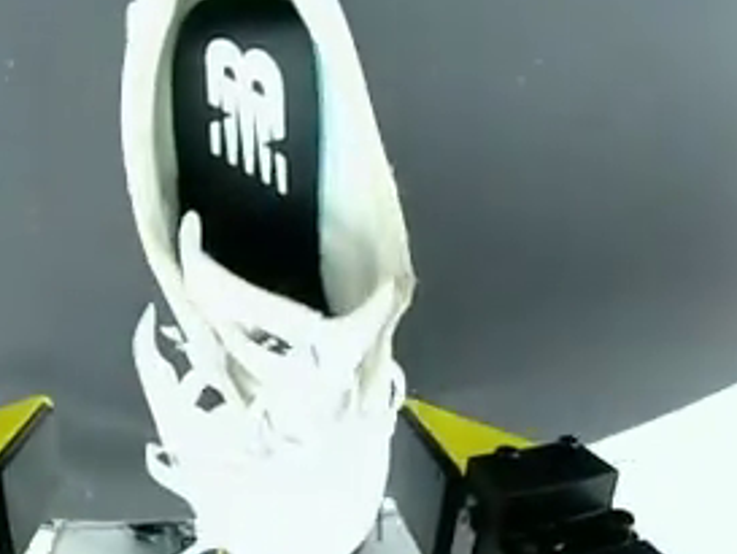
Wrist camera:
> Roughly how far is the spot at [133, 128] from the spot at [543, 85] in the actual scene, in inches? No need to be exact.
8
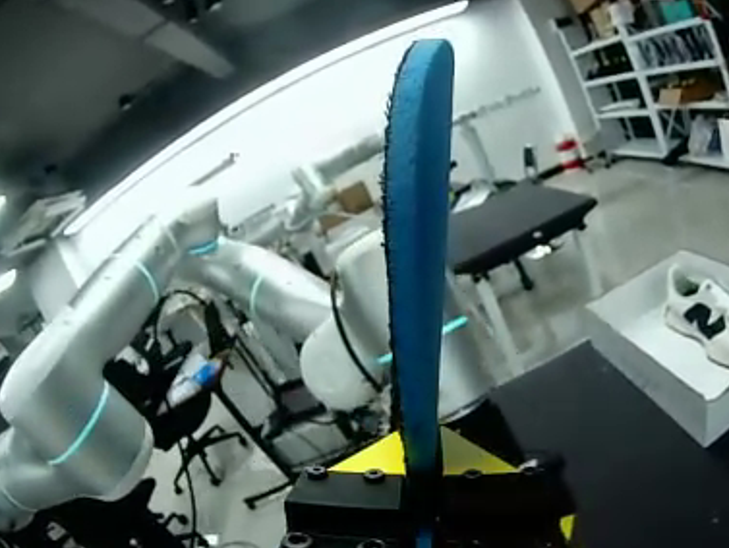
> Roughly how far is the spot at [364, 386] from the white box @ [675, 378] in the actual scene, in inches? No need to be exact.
18
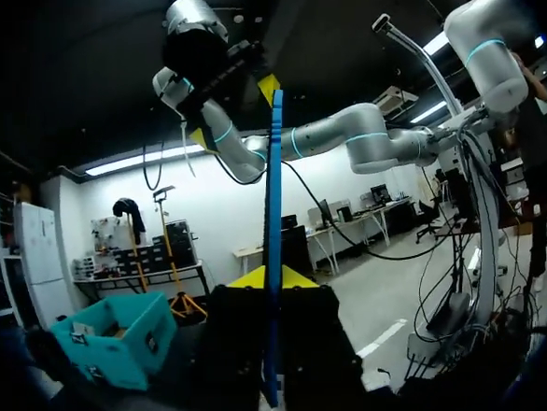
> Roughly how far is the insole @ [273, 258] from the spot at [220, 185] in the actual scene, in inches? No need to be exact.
128
